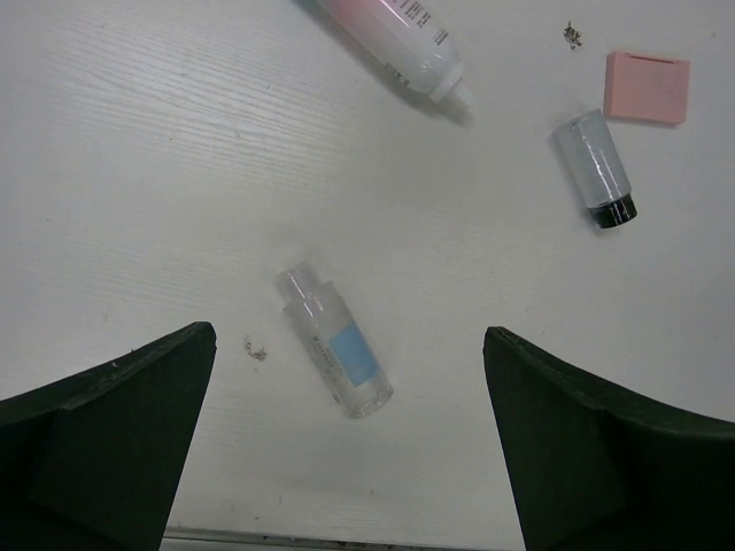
Find: distance between gripper tips and the pink square located at (x=647, y=86). Tell me briefly. approx 381 millimetres
In a straight line, how far is the blue label located at (x=350, y=349) from the fingertips? Tell me briefly. About 157 millimetres.
